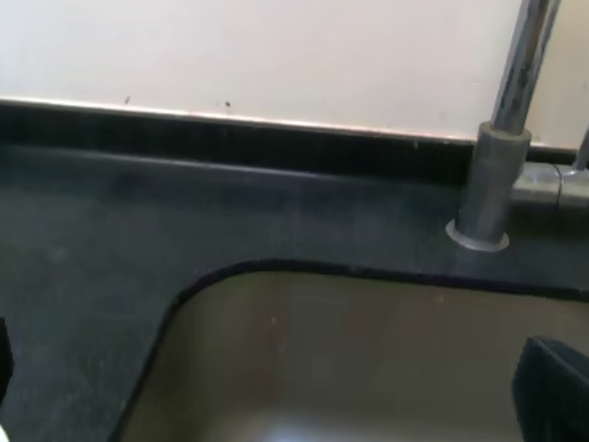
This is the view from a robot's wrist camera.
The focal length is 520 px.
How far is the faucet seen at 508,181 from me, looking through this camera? 37.9 cm.
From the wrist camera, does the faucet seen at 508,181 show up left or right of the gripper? Right.
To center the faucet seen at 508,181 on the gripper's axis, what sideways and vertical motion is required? Right: 17.4 cm, down: 11.1 cm.
